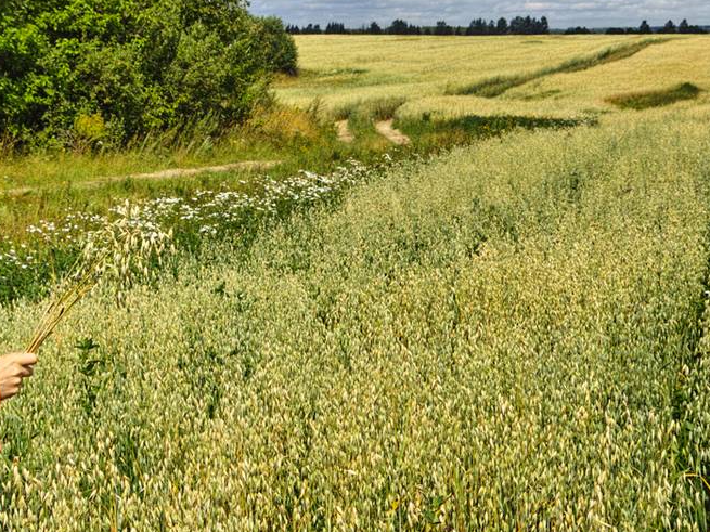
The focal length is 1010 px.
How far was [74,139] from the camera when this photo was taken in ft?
80.3

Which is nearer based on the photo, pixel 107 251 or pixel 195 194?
pixel 107 251

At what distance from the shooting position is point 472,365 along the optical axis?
4.98 meters

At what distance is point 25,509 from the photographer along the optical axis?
349 centimetres

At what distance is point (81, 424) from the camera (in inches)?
186

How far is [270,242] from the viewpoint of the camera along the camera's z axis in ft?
34.5

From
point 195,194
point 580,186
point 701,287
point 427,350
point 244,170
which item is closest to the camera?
point 427,350

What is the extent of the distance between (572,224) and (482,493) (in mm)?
6132

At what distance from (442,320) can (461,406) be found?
173 centimetres

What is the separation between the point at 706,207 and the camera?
1075 centimetres

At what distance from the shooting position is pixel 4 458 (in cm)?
431

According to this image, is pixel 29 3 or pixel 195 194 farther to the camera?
pixel 29 3

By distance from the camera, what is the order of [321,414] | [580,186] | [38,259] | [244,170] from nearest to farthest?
[321,414]
[38,259]
[580,186]
[244,170]

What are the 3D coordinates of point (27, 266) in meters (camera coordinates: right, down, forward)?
(-3.41, -0.02, 10.75)

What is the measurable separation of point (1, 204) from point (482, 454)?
13165 millimetres

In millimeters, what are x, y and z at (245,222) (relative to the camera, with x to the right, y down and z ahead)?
(-1405, -586, 13163)

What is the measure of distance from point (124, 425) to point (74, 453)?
0.57 metres

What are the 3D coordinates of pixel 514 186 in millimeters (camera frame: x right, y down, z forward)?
(2130, -1066, 13236)

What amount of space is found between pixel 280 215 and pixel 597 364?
930 cm

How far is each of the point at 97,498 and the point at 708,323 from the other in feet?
13.6

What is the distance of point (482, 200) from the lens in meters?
11.7

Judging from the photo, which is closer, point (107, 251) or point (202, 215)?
point (107, 251)

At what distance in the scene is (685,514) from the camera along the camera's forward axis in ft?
13.0
